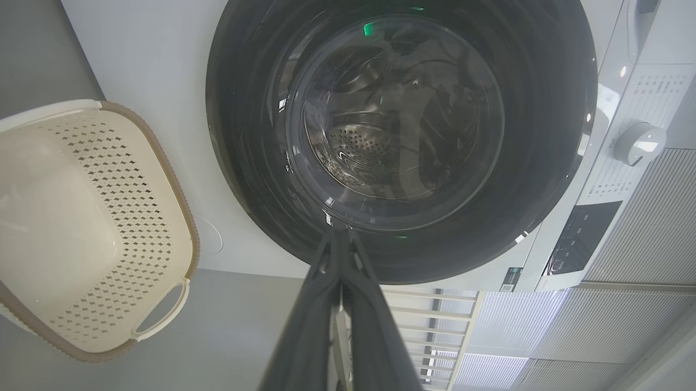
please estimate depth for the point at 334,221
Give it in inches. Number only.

16.5

